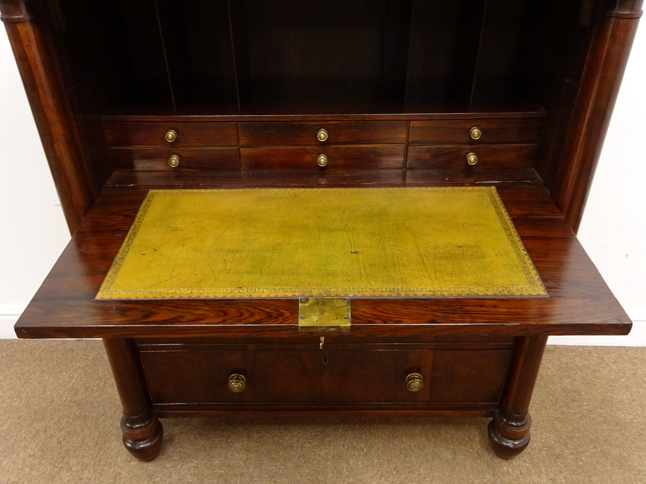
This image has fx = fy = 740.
So how far is the brass lock plate at pixel (323, 314) from the carved wooden foot at pixel (143, 436), in metres? Reply in plain English.
The brass lock plate at pixel (323, 314) and the carved wooden foot at pixel (143, 436) sit about 0.58 m from each other.
How much farther off is the bun foot at pixel (509, 434) than the brass lock plate at pixel (323, 314), in metres? Reply in plain English.
From the viewpoint, the bun foot at pixel (509, 434) is farther than the brass lock plate at pixel (323, 314) by approximately 0.34 m.
What's the z-distance of the desk writing slope at pixel (322, 245) from the camera, in metres? Reply in plain English.
The distance from the camera to the desk writing slope at pixel (322, 245) is 1.29 m.
Depth of the bank of small drawers at pixel (324, 143) from the viewer, in metres? Reply in plain English.
The distance from the camera to the bank of small drawers at pixel (324, 143) is 1.46 m.
Has the carved wooden foot at pixel (143, 436) got more than 0.86 m of space between it and the camera? Write 1 for yes and 0 for no.
1
I want to know how far the surface at (73, 388) is from the camera. Report lengths in metres. Reply in plain English.
Seen from the camera, the surface at (73, 388) lies at a depth of 1.79 m.
